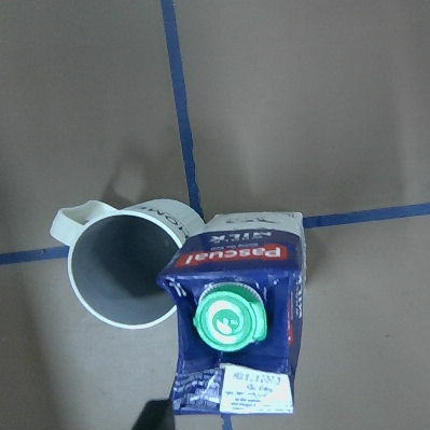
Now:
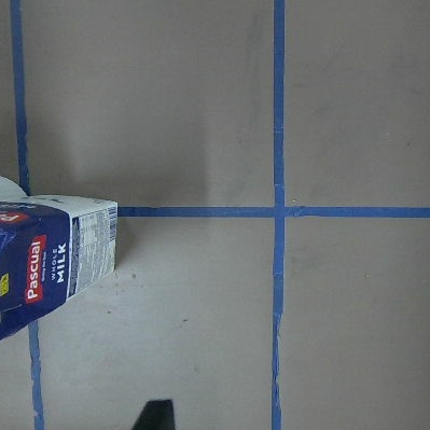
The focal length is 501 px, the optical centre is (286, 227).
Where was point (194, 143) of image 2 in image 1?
[384, 135]
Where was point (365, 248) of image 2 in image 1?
out of view
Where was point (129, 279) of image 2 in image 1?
[321, 299]
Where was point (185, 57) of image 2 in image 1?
[368, 35]
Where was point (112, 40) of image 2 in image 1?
[281, 27]
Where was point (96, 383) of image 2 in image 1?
[292, 414]
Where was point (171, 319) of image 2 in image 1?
[372, 336]
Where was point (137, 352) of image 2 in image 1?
[335, 377]
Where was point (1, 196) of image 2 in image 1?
[190, 222]
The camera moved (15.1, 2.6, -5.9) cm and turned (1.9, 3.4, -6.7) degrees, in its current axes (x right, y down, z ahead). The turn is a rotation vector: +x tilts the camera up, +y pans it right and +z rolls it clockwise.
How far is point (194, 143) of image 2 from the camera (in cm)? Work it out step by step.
Same point in image 1: (384, 135)
Lens distortion: small
With the camera's turn undone = (384, 135) rotated by (-1.9, -3.4, 6.7) degrees = (362, 163)
Shift in x = 362 − 194 = 168 px
Pixels from centre = 362 − 286 = 76 px
Depth = (focal length × move right − pixels from centre × move ahead) / shift = (501 × 15.1 − 76 × (-5.9)) / 168 = (7565.1 − (-448.4)) / 168 = 8013.5 / 168 = 47.7 cm
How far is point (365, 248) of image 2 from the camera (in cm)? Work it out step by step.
Same point in image 1: out of view, so can't triangulate
Estimated depth ≈ 49.2 cm
